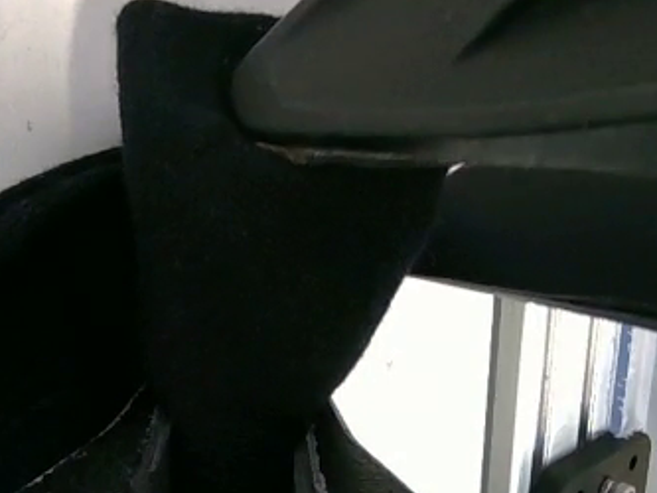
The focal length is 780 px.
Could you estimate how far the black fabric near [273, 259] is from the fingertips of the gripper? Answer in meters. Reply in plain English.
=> The distance from the fingertips to the black fabric near [273, 259] is 0.05 m.
